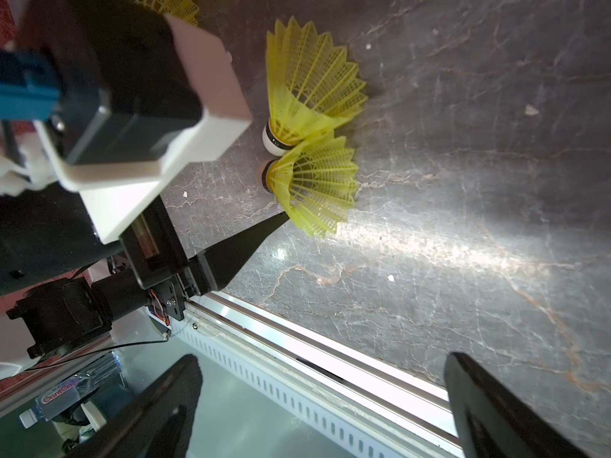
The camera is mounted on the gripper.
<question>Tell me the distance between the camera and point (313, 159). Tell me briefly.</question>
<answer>Somewhere near 17.6 cm.</answer>
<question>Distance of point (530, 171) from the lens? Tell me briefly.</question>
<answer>Depth: 12.8 cm.</answer>
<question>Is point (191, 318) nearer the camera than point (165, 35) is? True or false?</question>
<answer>false</answer>
